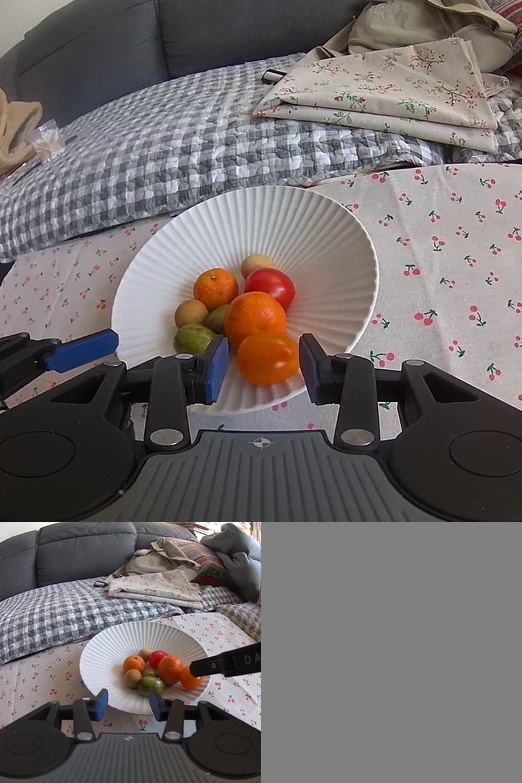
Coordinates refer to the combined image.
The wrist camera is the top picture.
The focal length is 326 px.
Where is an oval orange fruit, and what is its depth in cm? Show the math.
Position in the image: (269, 359)
Opposite edges: (264, 331), (271, 385)
Span in the image = √((271 − 264)² + (385 − 331)²) = 54 px
Actual span ≈ 3.2 cm
Distance = focal length × actual span / span in the image = 326 × 3.2 / 54 = 19.3 cm
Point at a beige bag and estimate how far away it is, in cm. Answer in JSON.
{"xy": [428, 10], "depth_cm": 40.5}
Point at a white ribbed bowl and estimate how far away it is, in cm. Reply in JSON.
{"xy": [306, 224], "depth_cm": 27.7}
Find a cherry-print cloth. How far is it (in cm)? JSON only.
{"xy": [481, 268], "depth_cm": 23.1}
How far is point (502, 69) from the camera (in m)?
0.346
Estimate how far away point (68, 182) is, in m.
0.431
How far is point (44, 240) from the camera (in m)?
0.437
